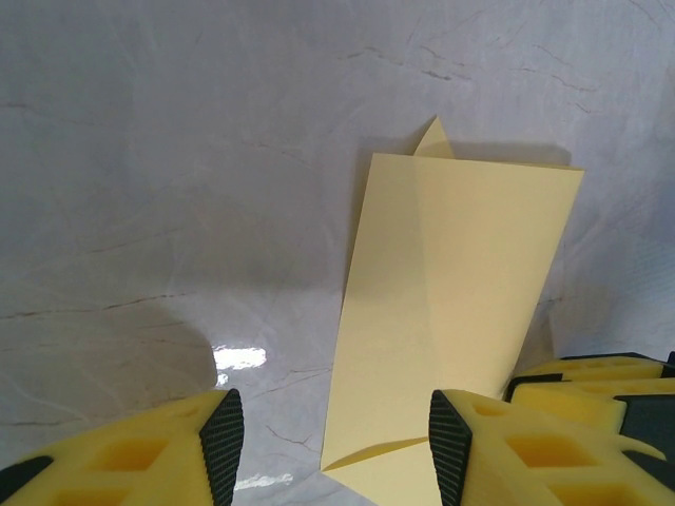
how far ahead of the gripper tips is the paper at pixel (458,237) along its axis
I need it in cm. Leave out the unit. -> 5.0
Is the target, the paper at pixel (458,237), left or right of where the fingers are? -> right
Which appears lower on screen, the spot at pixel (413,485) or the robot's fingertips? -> the spot at pixel (413,485)
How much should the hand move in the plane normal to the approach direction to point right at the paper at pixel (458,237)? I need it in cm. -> right 3.9 and up 2.0
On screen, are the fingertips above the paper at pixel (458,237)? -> no
